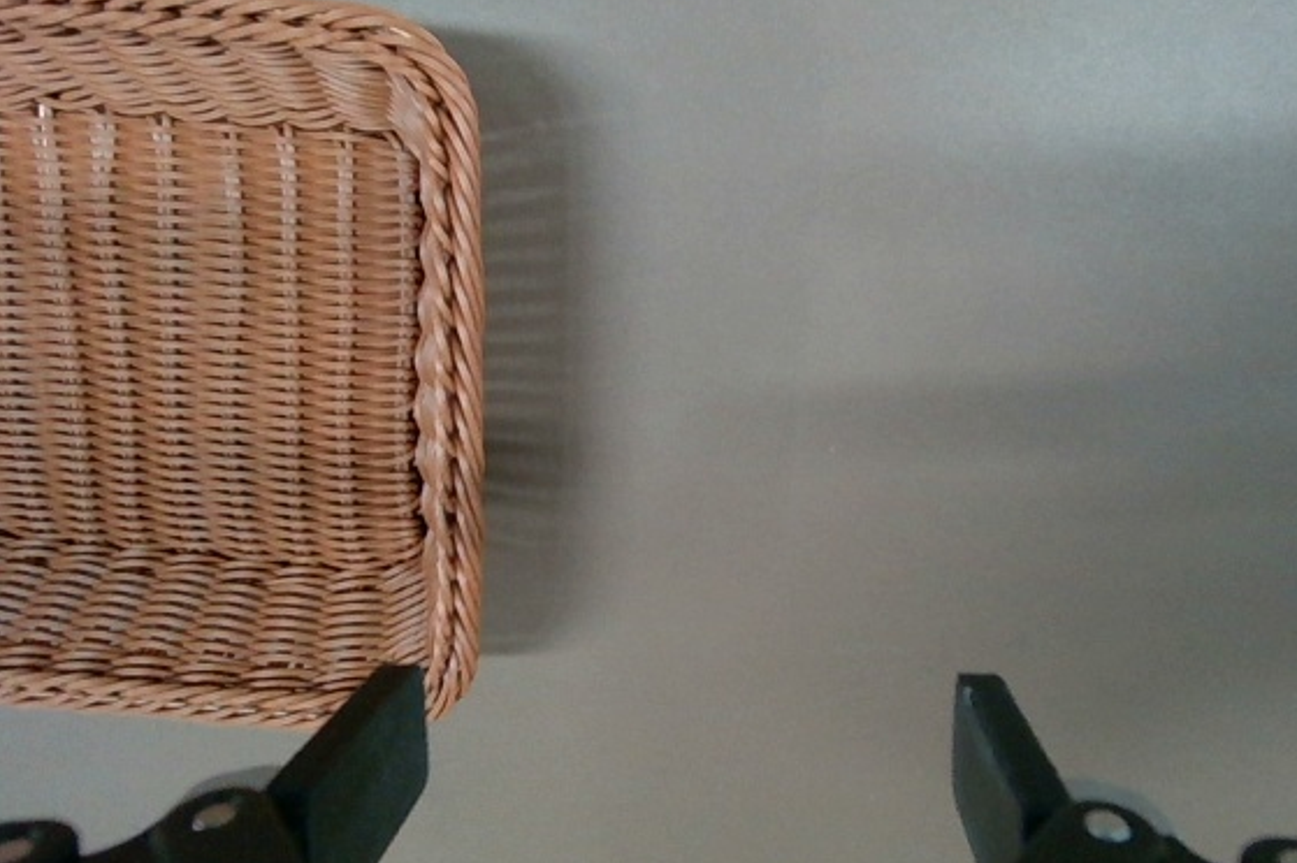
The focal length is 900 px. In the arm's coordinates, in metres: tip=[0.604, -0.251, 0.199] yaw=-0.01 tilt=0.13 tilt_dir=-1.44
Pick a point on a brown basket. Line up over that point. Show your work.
Brown basket: at (242, 256)
Going straight down, the gripper lands at: (712, 430)
Offset right in the picture ≈ -0.173 m
Offset up in the picture ≈ 0.074 m
Picture right, in the arm's axes = (cos(yaw), sin(yaw)) = (cos(-0.01), sin(-0.01)) = (1.000, -0.010)
Picture up, in the arm's axes = (-sin(yaw), cos(yaw)) = (0.010, 1.000)
Move = offset right · picture right + offset up · picture up = -0.173 · (1.000, -0.010) + 0.074 · (0.010, 1.000) = (-0.172, 0.076) m
Goal = tip + move = (0.604, -0.251) + (-0.172, 0.076) = (0.432, -0.175) m
Length of the move = √((-0.172)² + 0.076²) = 0.188 m
Lined up already (within 0.02 m)? 0.188 ≥ 0.02, so no
